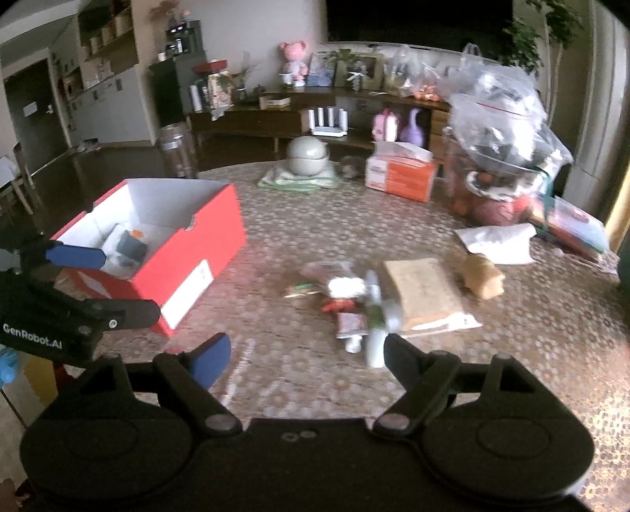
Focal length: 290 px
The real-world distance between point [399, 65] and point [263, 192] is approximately 138.2 centimetres.
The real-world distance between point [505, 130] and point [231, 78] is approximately 243.5 centimetres.
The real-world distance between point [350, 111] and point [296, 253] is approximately 181.6 centimetres.
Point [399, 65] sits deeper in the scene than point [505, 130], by 99.1 centimetres.
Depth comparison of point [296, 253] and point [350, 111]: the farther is point [350, 111].
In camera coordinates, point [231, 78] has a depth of 207.5 centimetres.
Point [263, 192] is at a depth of 60.5 centimetres.
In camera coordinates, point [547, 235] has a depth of 43.6 centimetres.
